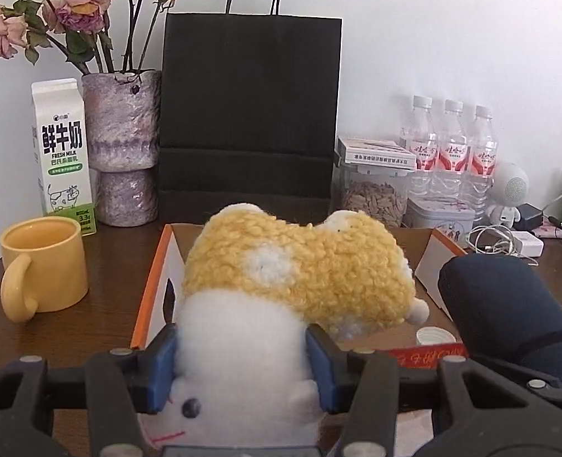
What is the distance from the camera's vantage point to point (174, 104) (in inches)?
22.05

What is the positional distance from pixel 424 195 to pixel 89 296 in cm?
53.6

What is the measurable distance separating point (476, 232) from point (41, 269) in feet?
2.131

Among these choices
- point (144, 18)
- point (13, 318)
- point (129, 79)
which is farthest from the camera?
point (144, 18)

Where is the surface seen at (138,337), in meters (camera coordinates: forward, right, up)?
(0.261, -0.095, -0.073)

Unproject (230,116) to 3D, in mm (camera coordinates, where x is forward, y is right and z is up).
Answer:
(570, -70, 158)

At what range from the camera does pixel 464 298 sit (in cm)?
19.4

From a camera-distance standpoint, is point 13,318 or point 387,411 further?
point 13,318

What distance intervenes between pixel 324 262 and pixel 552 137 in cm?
80.1

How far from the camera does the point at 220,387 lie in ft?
0.392

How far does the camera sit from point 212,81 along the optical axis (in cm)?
55.3

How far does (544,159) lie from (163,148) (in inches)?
28.87

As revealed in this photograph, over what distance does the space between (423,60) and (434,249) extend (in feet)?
1.178

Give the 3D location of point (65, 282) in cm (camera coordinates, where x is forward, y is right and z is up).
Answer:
(39.1, -22.4, -5.7)

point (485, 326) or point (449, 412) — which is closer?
point (449, 412)

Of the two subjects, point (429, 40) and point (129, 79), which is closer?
point (129, 79)

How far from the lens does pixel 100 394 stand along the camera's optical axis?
0.250 feet

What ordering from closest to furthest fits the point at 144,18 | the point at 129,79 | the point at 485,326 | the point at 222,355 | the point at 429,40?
the point at 222,355
the point at 485,326
the point at 129,79
the point at 144,18
the point at 429,40

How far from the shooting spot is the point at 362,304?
15.8 centimetres

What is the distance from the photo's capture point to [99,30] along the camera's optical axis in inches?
18.29

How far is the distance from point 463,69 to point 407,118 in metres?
0.147

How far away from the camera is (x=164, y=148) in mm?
582

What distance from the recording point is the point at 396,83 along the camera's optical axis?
66.6cm
